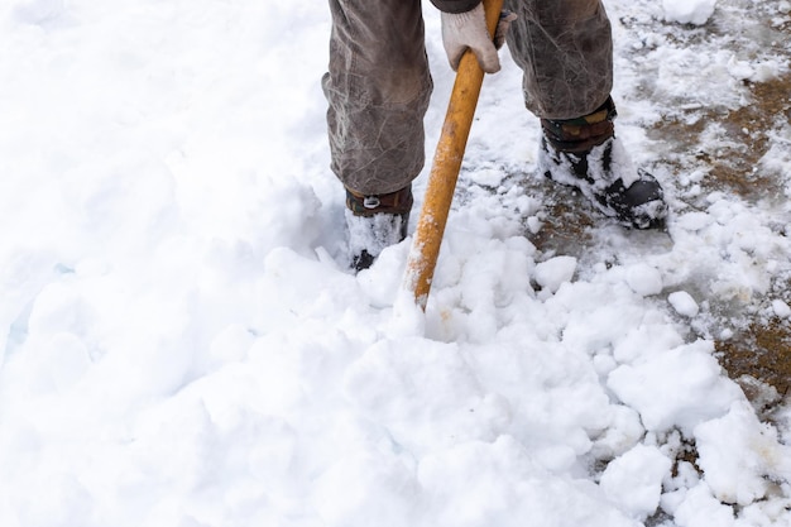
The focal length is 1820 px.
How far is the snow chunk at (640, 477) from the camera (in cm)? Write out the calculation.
Edge pixels: (659, 450), (619, 505)
Actual size: about 12.4 cm
Size in pixels = sqrt((659 - 619)^2 + (505 - 450)^2) = 68 px
Distance = focal length * actual size / size in pixels = 1820 * 12.4 / 68 = 331.9 cm
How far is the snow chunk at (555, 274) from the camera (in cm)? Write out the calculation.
Edge pixels: (534, 270), (575, 270)
Actual size: about 8.3 cm
Size in pixels = 575 - 534 = 41 px
Distance = focal length * actual size / size in pixels = 1820 * 8.3 / 41 = 368.4 cm
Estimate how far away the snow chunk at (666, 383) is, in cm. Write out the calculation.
Edge pixels: (635, 363), (691, 434)
Actual size: about 16.7 cm
Size in pixels = sqrt((691 - 635)^2 + (434 - 363)^2) = 90 px
Distance = focal length * actual size / size in pixels = 1820 * 16.7 / 90 = 337.7 cm
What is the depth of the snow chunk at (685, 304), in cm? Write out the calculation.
Edge pixels: (674, 291), (694, 317)
Actual size: about 6.2 cm
Size in pixels = sqrt((694 - 674)^2 + (317 - 291)^2) = 33 px
Distance = focal length * actual size / size in pixels = 1820 * 6.2 / 33 = 341.9 cm
